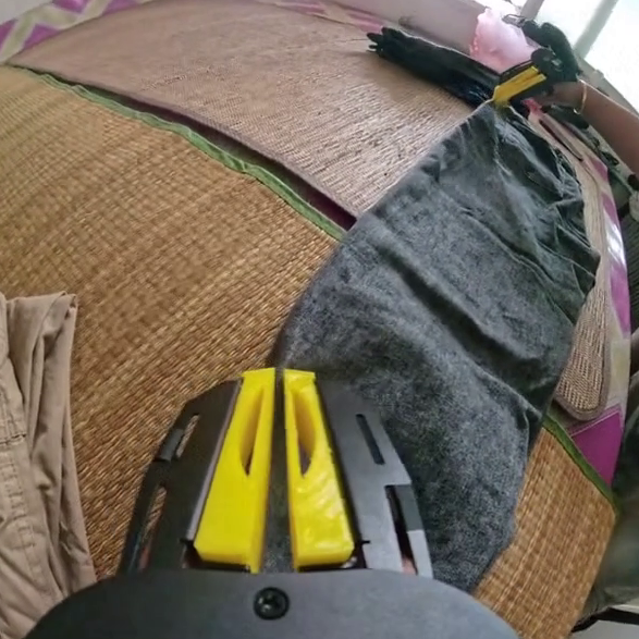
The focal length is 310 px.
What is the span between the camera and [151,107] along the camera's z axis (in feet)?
1.266

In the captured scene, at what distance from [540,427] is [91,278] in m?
0.479

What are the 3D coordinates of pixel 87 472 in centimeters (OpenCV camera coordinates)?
(-17.2, 11.0, 16.7)

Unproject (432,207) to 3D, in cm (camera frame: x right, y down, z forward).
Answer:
(14.5, -14.4, 37.2)

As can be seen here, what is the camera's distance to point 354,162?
0.394 meters

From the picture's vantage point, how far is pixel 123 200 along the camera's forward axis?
0.931 ft

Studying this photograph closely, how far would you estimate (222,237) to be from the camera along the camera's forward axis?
0.285 m

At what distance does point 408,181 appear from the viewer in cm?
38.5

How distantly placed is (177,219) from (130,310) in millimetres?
109

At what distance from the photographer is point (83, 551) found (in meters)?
0.137

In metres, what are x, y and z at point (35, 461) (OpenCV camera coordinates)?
(-0.206, 0.096, 0.145)

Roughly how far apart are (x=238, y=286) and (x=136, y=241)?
11.7 centimetres

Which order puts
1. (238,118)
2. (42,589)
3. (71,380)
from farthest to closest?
(238,118)
(71,380)
(42,589)

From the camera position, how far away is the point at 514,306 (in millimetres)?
333

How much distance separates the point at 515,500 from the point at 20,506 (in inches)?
16.05

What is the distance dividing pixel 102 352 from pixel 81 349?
0.072 ft

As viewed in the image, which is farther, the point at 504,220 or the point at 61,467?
the point at 504,220

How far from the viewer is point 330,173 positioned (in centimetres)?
36.8

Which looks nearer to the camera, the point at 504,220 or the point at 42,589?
the point at 42,589

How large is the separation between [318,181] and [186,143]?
178mm

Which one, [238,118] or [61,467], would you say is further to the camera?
[238,118]

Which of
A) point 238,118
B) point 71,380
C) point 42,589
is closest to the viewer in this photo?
point 42,589

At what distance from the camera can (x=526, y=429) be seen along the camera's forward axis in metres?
0.265
